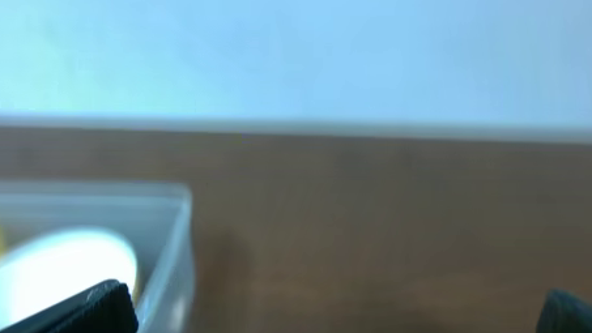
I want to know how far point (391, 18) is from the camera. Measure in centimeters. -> Point (391, 18) lies at roughly 56.0 centimeters from the camera.
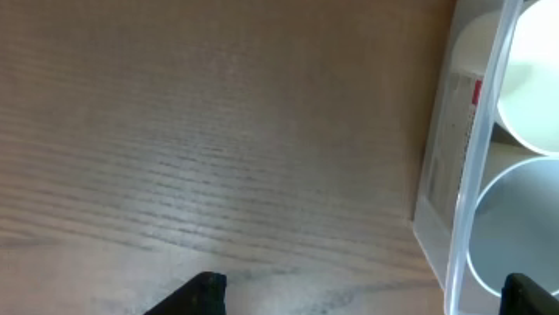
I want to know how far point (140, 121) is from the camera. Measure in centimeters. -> Point (140, 121) lies at roughly 30.6 centimeters from the camera.
